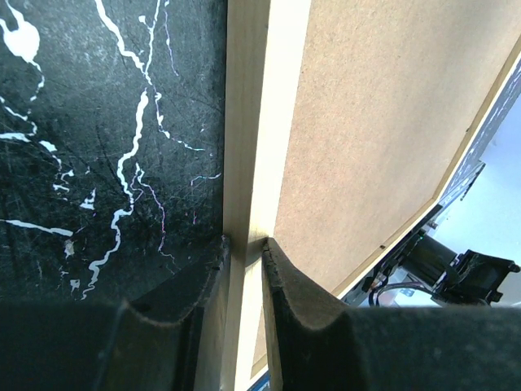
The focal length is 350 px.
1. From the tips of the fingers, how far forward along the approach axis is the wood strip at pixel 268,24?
approximately 0.006 m
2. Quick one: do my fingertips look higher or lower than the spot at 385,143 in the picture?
lower
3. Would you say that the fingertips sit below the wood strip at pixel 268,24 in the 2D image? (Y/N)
Y
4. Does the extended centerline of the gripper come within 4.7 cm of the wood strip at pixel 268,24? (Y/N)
N
